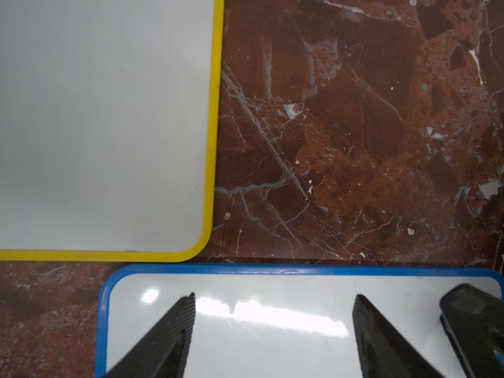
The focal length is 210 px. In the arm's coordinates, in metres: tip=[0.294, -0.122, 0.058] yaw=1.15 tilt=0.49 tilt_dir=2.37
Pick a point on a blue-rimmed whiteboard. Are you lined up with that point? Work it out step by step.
Blue-rimmed whiteboard: pixel (273, 320)
Where the gripper would land: (256, 267)
Error right in the image ~ 0.011 m
Error up in the image ~ -0.035 m
Image right, in the arm's axes = (cos(yaw), sin(yaw)) = (cos(1.15), sin(1.15)) = (0.408, 0.913)
Image up, in the arm's axes = (-sin(yaw), cos(yaw)) = (-0.913, 0.408)
Move = error right * image right + error up * image up = 0.011 * (0.408, 0.913) + (-0.035) * (-0.913, 0.408) = (0.036, -0.004) m
Target = tip + move = (0.294, -0.122) + (0.036, -0.004) = (0.330, -0.126) m
Length of the move = sqrt(0.036**2 + (-0.004)**2) = 0.036 m
Lined up (within 0.02 m)? 0.036 >= 0.02, so no
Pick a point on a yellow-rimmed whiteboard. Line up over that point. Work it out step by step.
Yellow-rimmed whiteboard: pixel (94, 79)
Where the gripper would land: (256, 267)
Error right in the image ~ -0.093 m
Error up in the image ~ 0.111 m
Image right, in the arm's axes = (cos(yaw), sin(yaw)) = (cos(1.15), sin(1.15)) = (0.408, 0.913)
Image up, in the arm's axes = (-sin(yaw), cos(yaw)) = (-0.913, 0.408)
Move = error right * image right + error up * image up = -0.093 * (0.408, 0.913) + 0.111 * (-0.913, 0.408) = (-0.139, -0.040) m
Target = tip + move = (0.294, -0.122) + (-0.139, -0.040) = (0.155, -0.162) m
Length of the move = sqrt((-0.139)**2 + (-0.040)**2) = 0.145 m
Already lined up (within 0.02 m)? 0.145 >= 0.02, so no
